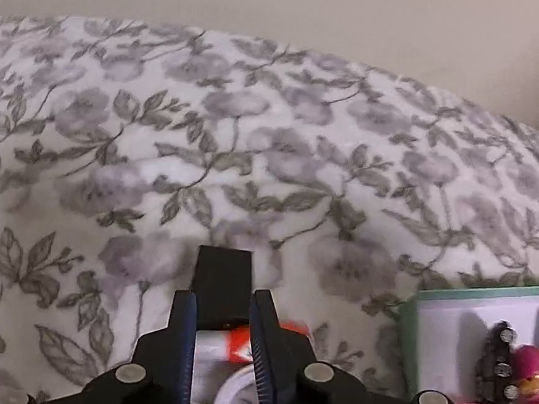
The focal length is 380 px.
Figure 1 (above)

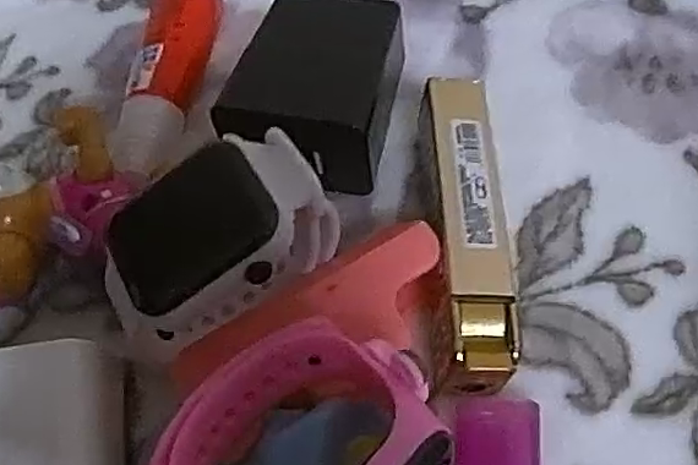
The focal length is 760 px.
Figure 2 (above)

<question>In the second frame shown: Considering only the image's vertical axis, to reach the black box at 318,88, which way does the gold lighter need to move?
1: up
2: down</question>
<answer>1</answer>
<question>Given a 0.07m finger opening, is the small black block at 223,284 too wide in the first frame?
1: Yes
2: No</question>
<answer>2</answer>
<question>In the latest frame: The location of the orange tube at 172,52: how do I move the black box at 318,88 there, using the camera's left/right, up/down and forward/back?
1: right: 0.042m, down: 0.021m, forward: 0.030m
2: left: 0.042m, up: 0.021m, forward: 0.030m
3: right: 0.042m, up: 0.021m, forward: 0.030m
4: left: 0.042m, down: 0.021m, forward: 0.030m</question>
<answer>2</answer>
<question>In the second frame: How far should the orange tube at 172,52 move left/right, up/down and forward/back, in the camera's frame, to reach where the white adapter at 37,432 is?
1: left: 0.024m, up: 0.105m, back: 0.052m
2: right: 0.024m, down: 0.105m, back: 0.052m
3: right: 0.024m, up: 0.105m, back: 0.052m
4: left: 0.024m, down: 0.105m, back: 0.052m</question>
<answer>4</answer>
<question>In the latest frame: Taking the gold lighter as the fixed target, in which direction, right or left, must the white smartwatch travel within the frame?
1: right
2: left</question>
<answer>1</answer>
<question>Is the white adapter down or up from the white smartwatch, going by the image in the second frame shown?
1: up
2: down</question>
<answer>2</answer>
